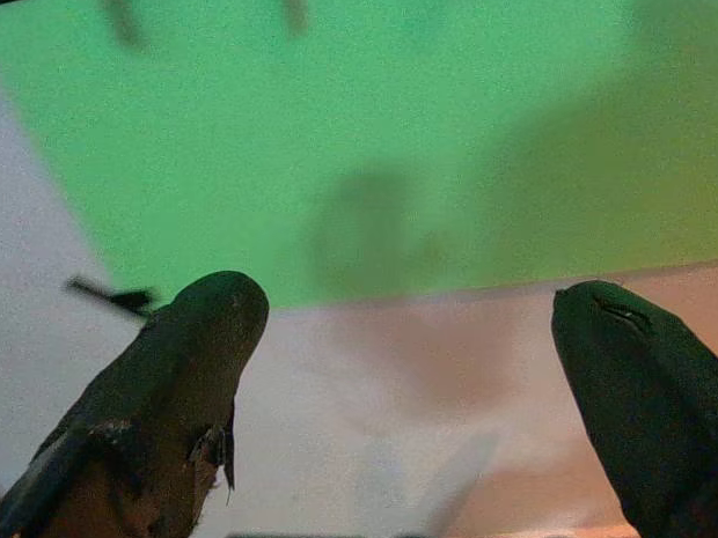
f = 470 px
Prompt: Work out how far the point at <286, 126> is from the camera's viewpoint. [inches] Answer in JSON.
Response: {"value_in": 11.5}

Prompt: Find the distance between the point at <344, 125> and the point at <136, 198>. [inches] Answer in JSON.
Response: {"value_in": 5.9}

Prompt: I'd like the distance from the camera to the point at <425, 89>. [inches] Answer in JSON.
Response: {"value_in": 11.1}

